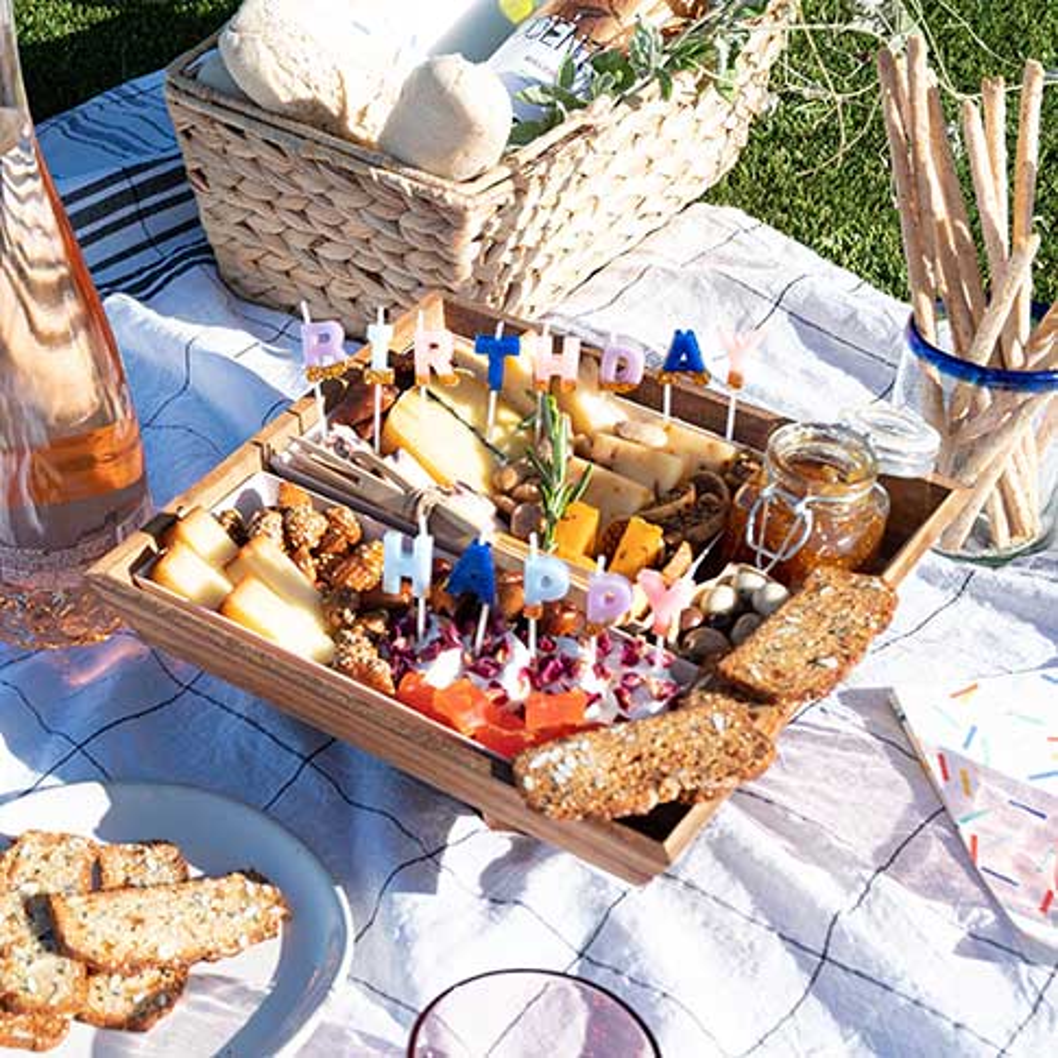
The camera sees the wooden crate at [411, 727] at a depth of 959 millimetres.
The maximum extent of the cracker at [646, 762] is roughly 96 millimetres.
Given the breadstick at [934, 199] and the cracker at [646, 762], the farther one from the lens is the breadstick.
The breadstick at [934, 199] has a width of 11 millimetres.
